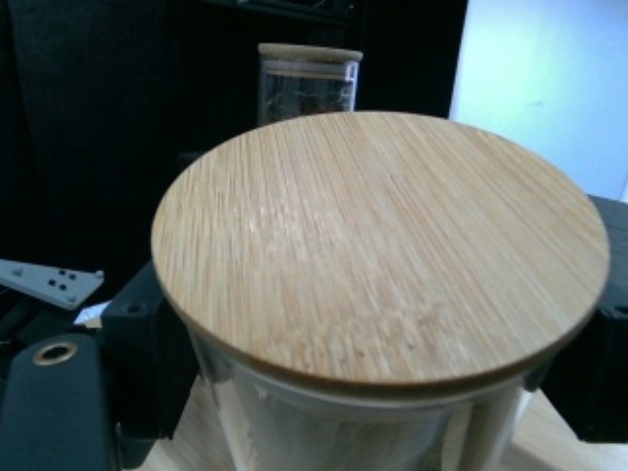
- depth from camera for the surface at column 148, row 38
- about 111.2 cm
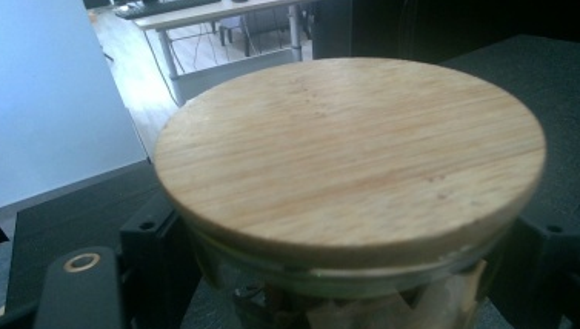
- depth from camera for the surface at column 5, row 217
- about 147.7 cm
